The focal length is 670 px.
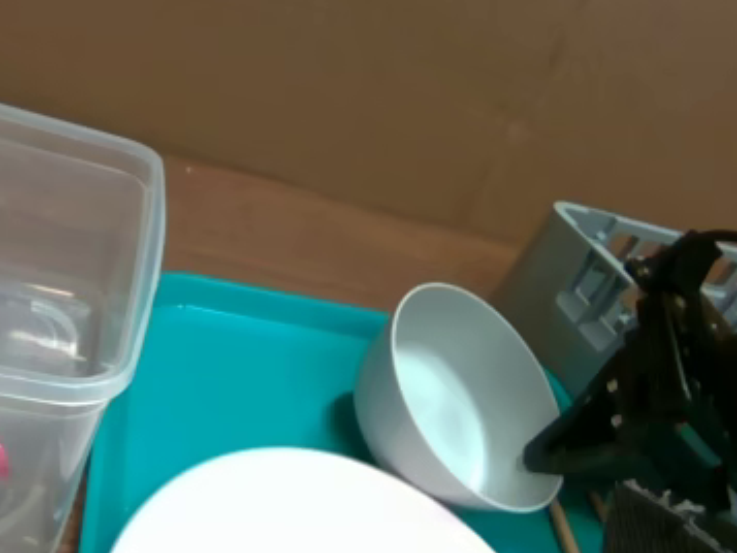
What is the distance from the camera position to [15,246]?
1.079 ft

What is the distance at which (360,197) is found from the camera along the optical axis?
64.9 centimetres

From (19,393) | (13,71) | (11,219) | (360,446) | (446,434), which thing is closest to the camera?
(19,393)

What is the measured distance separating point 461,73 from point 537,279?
20.2 cm

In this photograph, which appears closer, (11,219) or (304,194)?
(11,219)

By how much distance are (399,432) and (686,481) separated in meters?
0.124

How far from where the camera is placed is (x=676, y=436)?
0.959 ft

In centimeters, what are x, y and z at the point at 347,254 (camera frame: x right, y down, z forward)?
(-1.8, -1.8, 55.2)

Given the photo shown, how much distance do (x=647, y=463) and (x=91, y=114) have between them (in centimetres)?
48.6

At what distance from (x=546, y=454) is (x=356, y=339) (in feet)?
0.464

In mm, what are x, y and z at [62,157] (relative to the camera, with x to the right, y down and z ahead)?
(-147, -57, 307)

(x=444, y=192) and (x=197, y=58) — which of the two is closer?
(x=197, y=58)

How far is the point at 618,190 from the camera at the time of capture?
0.707 meters

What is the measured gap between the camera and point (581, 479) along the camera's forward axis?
1.147 feet

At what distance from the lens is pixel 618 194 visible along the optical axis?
0.710 m

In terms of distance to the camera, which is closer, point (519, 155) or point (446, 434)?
point (446, 434)

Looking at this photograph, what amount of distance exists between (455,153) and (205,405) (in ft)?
1.287

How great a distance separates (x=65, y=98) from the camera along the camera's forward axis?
540 millimetres

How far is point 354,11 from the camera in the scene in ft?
1.812

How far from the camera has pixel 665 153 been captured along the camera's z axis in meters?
0.693

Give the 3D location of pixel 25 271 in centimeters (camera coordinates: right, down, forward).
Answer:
(-18.2, -0.3, 33.8)

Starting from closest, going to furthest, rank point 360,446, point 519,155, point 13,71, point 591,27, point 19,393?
point 19,393 → point 360,446 → point 13,71 → point 591,27 → point 519,155
